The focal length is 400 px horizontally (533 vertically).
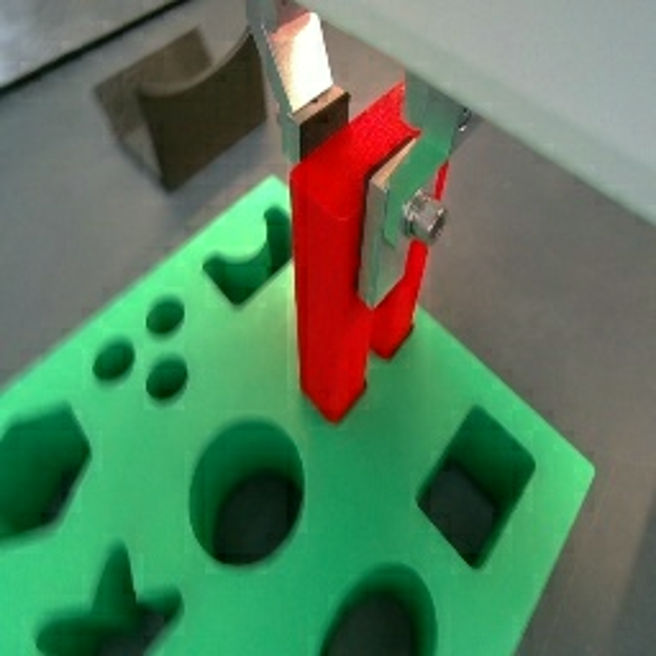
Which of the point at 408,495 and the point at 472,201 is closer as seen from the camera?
the point at 408,495

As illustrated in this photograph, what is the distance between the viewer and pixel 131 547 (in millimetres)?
171

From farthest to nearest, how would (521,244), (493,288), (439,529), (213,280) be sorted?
(521,244) → (493,288) → (213,280) → (439,529)

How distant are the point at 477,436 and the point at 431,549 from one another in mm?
62

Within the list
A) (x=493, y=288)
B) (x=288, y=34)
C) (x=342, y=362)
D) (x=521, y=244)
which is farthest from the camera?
(x=521, y=244)

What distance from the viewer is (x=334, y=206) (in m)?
0.12

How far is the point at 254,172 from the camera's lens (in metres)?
0.37

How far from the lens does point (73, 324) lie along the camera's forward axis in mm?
291

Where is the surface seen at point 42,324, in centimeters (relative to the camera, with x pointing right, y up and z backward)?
(-20.4, 0.4, -29.1)

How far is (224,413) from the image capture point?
0.656ft

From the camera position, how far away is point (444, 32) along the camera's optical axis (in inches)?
2.85

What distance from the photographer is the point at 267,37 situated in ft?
0.38

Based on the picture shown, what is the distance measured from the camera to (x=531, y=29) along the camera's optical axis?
0.203ft

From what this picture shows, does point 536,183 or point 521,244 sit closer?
point 521,244

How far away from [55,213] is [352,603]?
33.8cm

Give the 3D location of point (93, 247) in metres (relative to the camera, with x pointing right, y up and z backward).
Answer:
(-0.185, 0.051, -0.325)

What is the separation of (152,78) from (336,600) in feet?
1.26

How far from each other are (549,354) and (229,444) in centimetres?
21.9

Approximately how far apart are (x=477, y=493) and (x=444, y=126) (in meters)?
0.18

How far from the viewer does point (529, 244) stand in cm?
32.3

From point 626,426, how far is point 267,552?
0.23m

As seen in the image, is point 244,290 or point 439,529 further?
point 244,290

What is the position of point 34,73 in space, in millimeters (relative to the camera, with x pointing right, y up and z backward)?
(-316, 214, -439)
